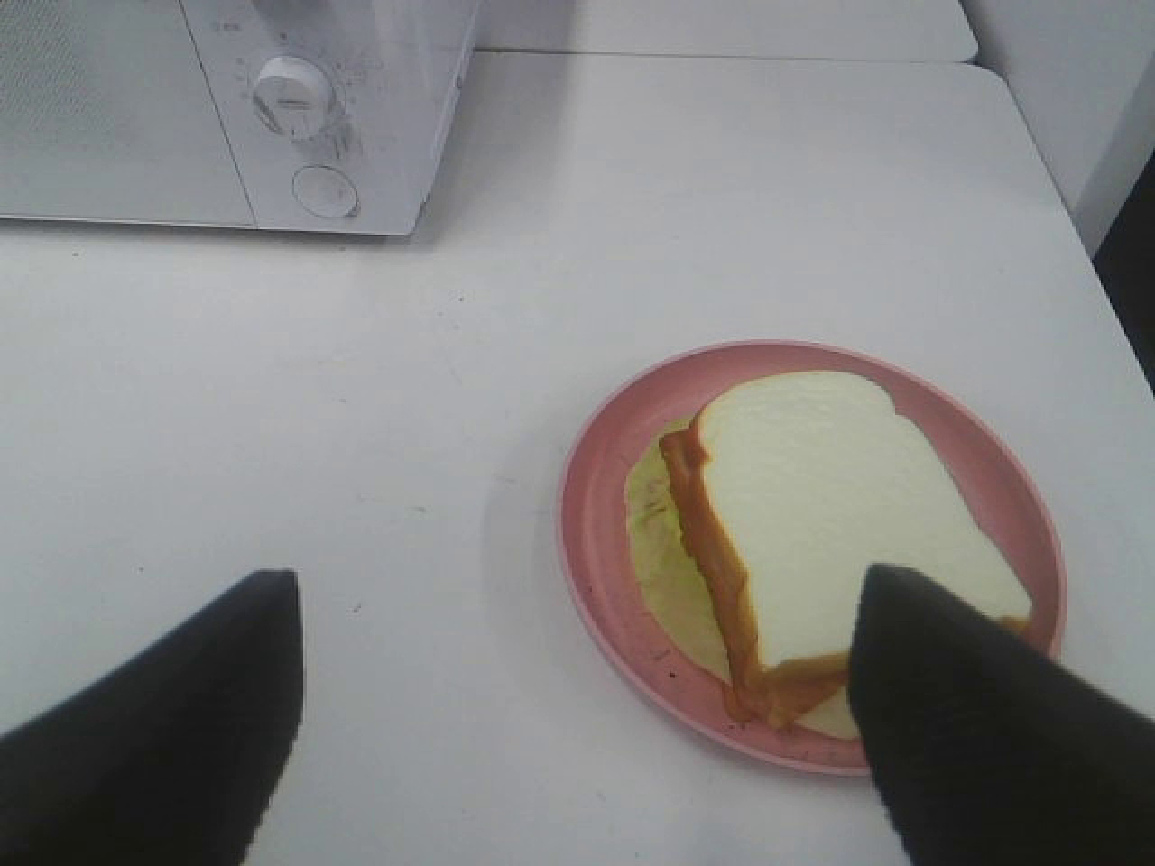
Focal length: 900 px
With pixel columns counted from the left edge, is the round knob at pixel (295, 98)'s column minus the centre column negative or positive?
negative
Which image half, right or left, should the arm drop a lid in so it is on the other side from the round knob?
right
